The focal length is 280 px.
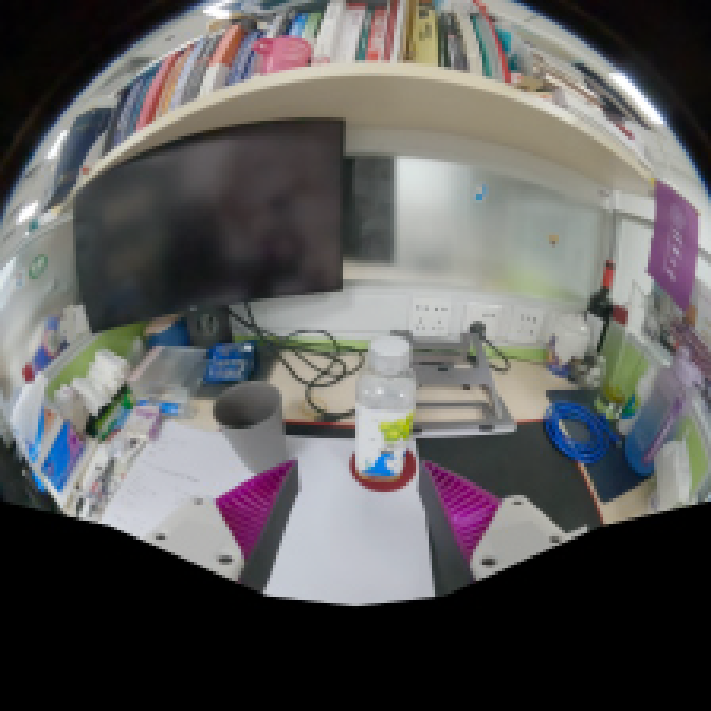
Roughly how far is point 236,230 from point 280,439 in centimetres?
33.0

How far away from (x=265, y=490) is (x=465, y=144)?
58.3cm

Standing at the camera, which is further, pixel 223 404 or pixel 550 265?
pixel 550 265

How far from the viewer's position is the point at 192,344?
55.7cm

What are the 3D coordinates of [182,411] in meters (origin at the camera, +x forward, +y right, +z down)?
(0.393, -0.295, 0.096)

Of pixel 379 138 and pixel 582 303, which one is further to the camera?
pixel 582 303

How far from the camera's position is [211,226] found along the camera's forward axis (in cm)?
37.1

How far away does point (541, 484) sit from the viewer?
28.8cm

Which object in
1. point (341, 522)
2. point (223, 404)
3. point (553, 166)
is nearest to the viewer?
point (341, 522)

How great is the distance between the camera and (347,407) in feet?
1.485

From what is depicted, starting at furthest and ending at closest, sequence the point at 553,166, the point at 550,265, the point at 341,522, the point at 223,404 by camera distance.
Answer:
the point at 550,265 → the point at 553,166 → the point at 223,404 → the point at 341,522

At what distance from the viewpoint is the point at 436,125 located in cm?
32.5

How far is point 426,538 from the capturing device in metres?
0.246

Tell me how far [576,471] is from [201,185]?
73.8 centimetres

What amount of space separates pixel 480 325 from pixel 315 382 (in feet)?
1.137

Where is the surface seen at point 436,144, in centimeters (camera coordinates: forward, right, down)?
(38.5, 14.6, -38.7)

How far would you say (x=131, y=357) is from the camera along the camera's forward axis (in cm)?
47.2

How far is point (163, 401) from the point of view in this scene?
0.400 meters

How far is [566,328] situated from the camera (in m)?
0.436

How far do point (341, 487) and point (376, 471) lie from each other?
5.6 cm

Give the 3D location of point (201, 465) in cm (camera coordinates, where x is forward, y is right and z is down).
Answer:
(32.3, -22.0, 15.7)

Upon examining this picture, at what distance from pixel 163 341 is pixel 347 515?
512mm

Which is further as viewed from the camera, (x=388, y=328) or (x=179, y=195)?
(x=388, y=328)
